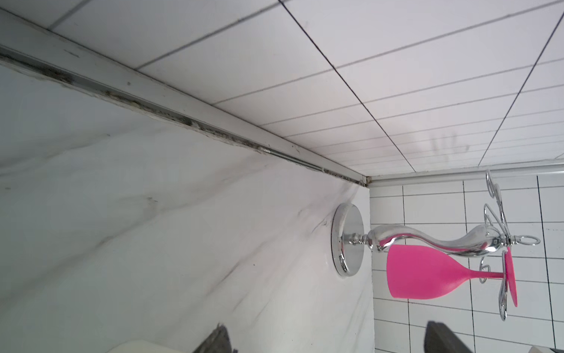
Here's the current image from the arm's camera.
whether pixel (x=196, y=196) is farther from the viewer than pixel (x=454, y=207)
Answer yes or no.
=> no
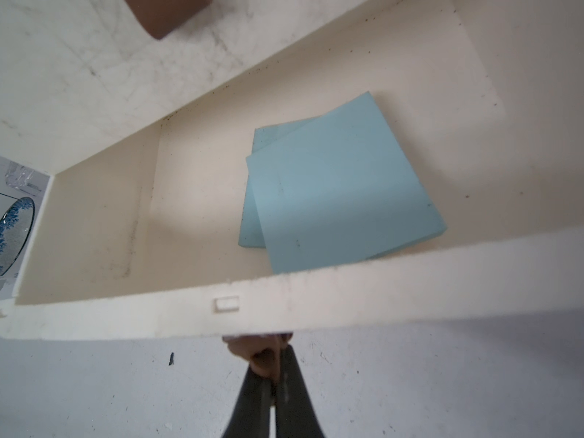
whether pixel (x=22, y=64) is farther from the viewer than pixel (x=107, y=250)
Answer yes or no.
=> no
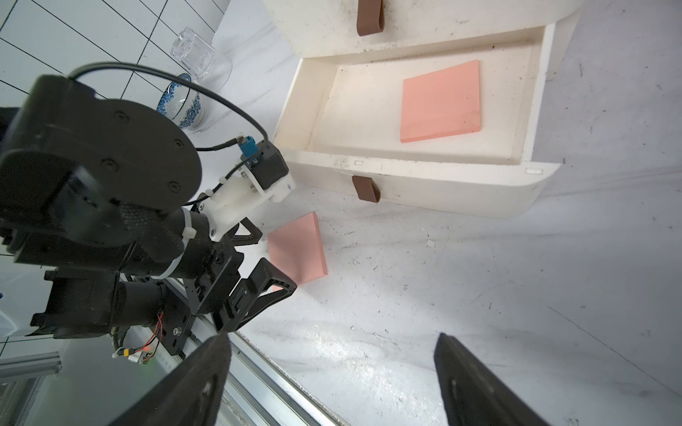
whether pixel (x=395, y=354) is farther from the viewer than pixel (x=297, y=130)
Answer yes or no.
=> no
